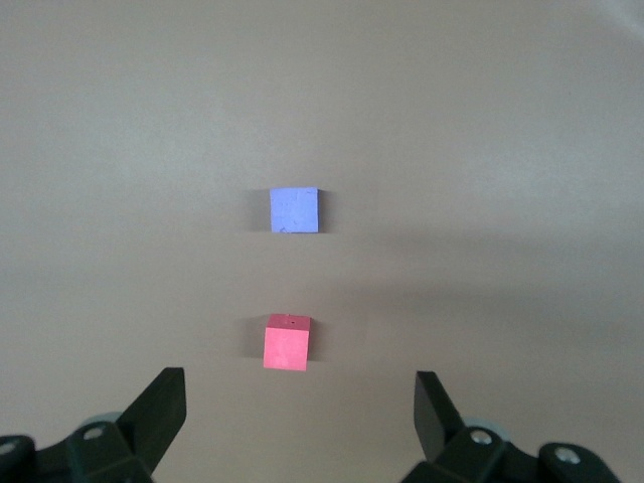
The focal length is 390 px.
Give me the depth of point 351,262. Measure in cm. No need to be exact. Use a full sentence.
In this image, the depth of point 351,262 is roughly 58 centimeters.

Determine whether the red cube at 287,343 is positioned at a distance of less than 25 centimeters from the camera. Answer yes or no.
no

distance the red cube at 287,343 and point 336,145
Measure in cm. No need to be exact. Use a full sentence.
The distance separating the red cube at 287,343 and point 336,145 is roughly 29 centimeters.

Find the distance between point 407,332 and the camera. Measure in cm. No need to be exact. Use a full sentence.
The photo places point 407,332 at a depth of 60 centimeters.

